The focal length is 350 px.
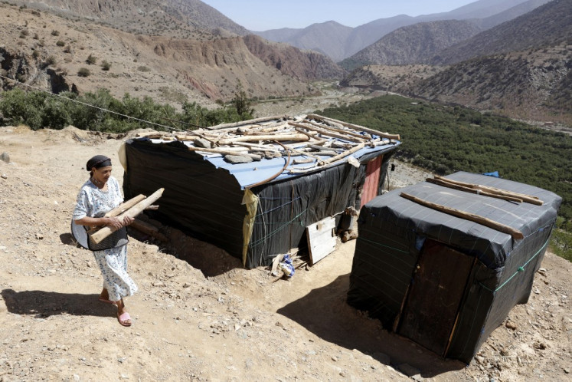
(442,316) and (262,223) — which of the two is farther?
(262,223)

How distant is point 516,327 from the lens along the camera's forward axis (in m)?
5.90

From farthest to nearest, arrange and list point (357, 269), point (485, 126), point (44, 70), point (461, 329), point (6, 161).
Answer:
point (485, 126) > point (44, 70) > point (6, 161) > point (357, 269) > point (461, 329)

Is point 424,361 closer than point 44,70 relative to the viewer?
Yes

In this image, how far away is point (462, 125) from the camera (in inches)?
1764

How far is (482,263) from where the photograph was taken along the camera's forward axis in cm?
471

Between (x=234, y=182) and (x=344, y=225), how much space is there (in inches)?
162

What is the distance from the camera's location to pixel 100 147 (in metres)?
14.3

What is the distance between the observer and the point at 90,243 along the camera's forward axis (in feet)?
12.2

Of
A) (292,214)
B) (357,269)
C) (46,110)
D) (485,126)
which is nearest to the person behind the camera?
(357,269)

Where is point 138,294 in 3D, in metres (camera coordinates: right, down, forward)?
(-2.10, 1.48, 4.97)

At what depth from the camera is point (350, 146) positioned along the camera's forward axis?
32.6ft

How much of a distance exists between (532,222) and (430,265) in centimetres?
164

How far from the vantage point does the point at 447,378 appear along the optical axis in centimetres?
498

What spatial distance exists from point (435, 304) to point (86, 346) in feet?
15.2

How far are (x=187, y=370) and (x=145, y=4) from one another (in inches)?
3452

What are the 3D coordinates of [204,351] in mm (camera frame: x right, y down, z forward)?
(-958, 1875, 4059)

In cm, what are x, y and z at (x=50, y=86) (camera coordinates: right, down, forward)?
(-2162, -958, 3183)

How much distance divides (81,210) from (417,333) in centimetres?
511

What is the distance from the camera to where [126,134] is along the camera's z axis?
52.3 feet

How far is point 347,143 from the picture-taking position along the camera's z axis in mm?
10367

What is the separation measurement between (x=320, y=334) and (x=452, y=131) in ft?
133

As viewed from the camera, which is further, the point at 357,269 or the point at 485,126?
the point at 485,126
